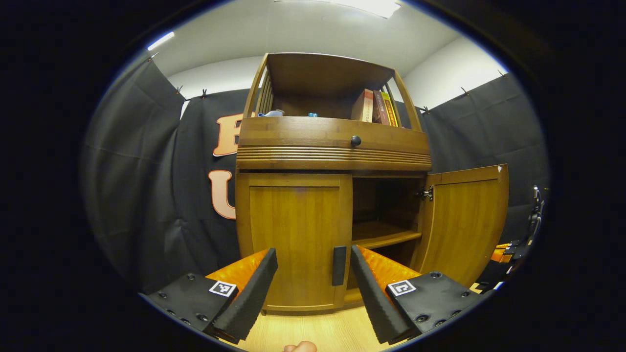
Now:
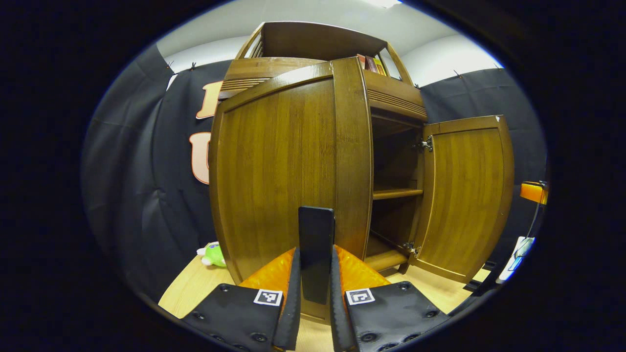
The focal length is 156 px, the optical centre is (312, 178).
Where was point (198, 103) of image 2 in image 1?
[214, 138]
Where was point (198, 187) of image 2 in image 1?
[218, 219]
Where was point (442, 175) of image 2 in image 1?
[439, 223]
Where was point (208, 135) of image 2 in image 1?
[227, 174]
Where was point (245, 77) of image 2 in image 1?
[258, 143]
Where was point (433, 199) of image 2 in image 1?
[429, 243]
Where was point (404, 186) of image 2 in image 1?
[407, 228]
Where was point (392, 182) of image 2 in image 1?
[397, 222]
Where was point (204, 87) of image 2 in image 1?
[218, 120]
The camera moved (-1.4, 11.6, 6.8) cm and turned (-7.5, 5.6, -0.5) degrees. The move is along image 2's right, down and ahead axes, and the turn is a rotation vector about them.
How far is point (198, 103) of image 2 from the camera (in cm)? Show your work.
Same point in image 1: (214, 138)
Lens distortion: too large to triangulate
Estimated depth ≈ 64.1 cm
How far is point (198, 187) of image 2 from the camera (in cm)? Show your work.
Same point in image 1: (218, 219)
Lens distortion: too large to triangulate
Estimated depth ≈ 69.0 cm
